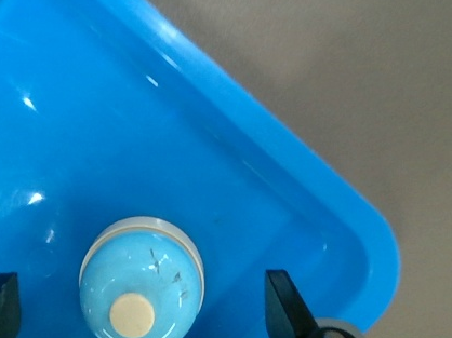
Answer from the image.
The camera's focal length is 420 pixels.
How far apart are the jaw tips and the bell? Measure in centimetres. Roughly is fine.
=> about 3 cm
